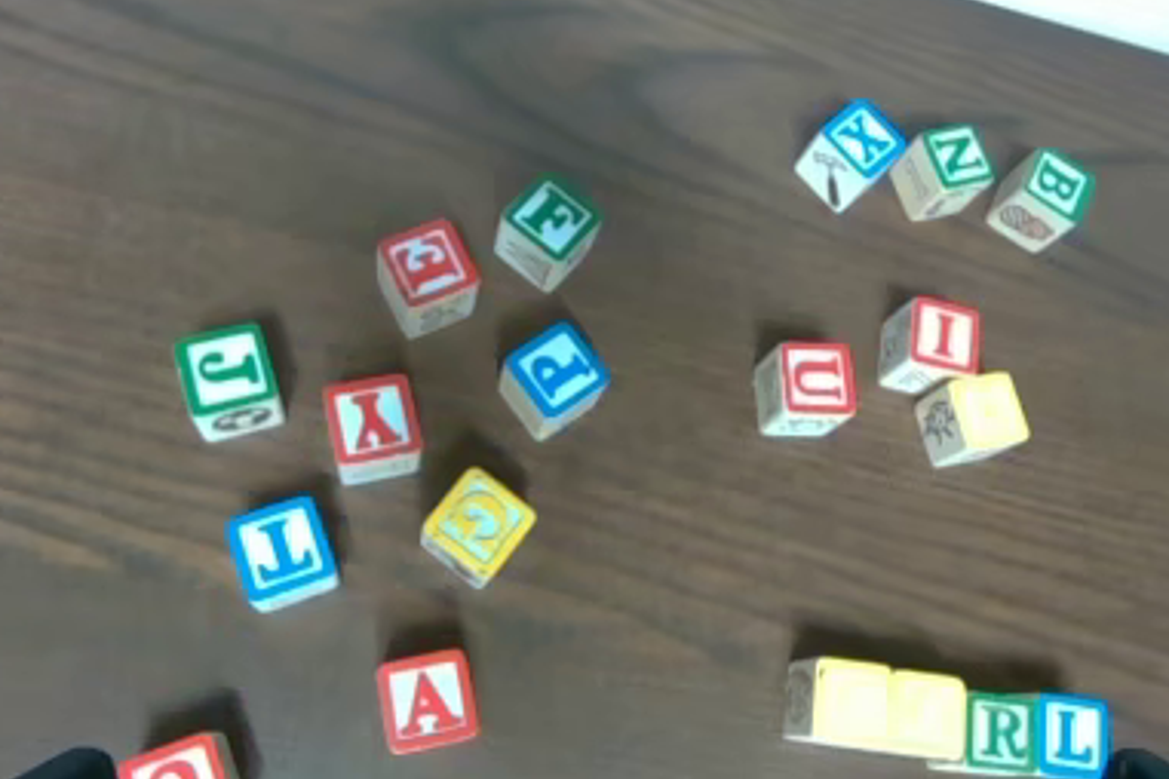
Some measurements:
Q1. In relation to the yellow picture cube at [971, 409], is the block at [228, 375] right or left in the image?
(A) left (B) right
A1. (A) left

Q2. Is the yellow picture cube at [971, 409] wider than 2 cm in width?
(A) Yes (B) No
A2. (A) Yes

